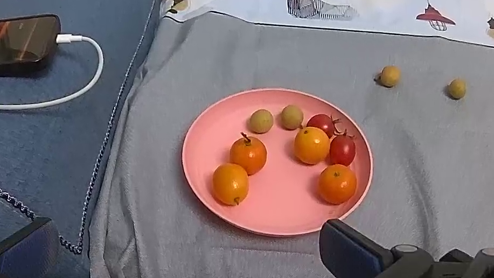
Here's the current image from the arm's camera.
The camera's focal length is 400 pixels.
width across the pink plate (centimeters):
19.7
estimated depth of the phone (centimeters):
32.4
depth of the pink plate (centimeters):
38.2
the phone @ (18, 46) ↔ the pink plate @ (282, 203) distance (centimeters):
28.7
